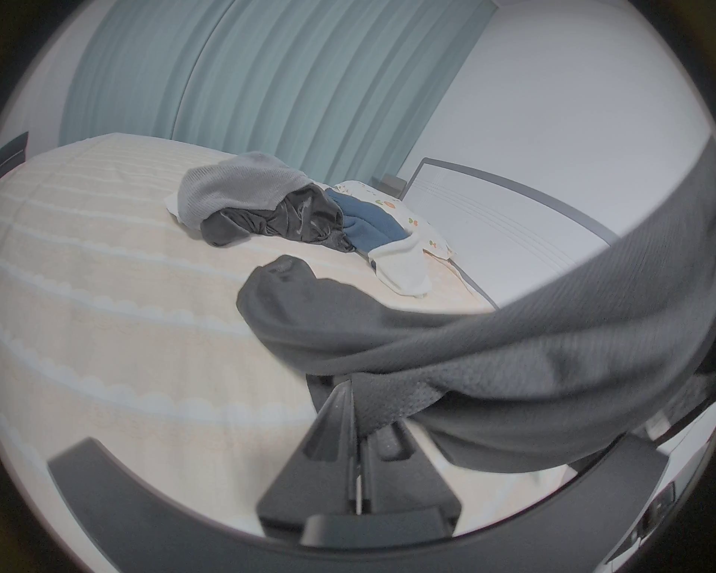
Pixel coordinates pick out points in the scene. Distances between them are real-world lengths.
The distance of the point at column 366, row 180 from the point at column 418, row 254 is about 1.390 meters.
Seen from the camera, the point at column 366, row 180 lies at a depth of 1.489 meters.
Measured from the camera, the point at column 325, row 109 is 1.013 meters away.
The distance from the camera to the point at column 296, row 160 is 1.188 meters.
The depth of the point at column 313, row 247 is 0.356 meters.
Looking at the point at column 418, row 254 and the point at column 243, row 322, the camera sits closer to the point at column 243, row 322.
The point at column 239, row 401 is at a depth of 0.113 meters.
The 3D distance between the point at column 243, row 322 and the point at column 325, row 109 comes to 1.491 meters.
